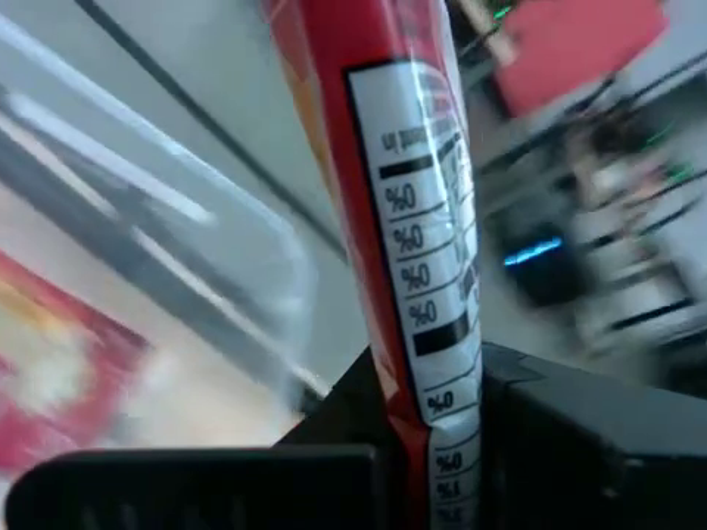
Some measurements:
Which is farther away in this picture, point x=84, y=240 or point x=685, y=180? -> Point x=685, y=180
I'd like the distance from the camera to the red popcorn bag seen at x=408, y=221. (Unit: cm) A rough figure will do. -> Roughly 5 centimetres
Which is farther away in this picture, point x=77, y=293 or point x=433, y=505? -> Point x=77, y=293
How far off is point x=9, y=482 from whoever took this picture? (Unit: cm) A rough figure will do. -> Roughly 28 centimetres
